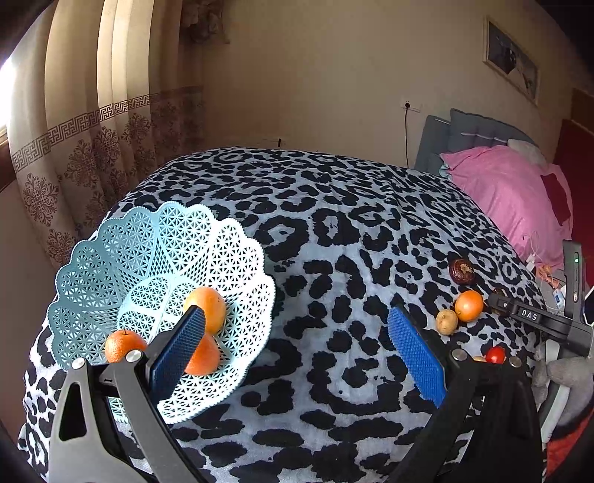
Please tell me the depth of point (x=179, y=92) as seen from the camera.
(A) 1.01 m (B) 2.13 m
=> (A) 1.01 m
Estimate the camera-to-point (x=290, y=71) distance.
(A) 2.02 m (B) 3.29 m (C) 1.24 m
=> (C) 1.24 m
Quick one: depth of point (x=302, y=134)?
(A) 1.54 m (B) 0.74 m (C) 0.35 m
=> (A) 1.54 m
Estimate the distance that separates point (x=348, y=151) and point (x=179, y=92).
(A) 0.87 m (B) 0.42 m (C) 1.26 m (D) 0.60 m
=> (C) 1.26 m
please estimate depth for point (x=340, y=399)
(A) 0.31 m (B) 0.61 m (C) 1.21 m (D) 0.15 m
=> (D) 0.15 m
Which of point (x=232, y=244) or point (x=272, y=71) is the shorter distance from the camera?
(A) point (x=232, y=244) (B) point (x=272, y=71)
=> (A) point (x=232, y=244)
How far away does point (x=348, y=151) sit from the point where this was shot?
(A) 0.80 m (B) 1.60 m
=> (B) 1.60 m
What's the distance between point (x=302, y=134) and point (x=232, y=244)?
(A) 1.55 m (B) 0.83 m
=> (A) 1.55 m
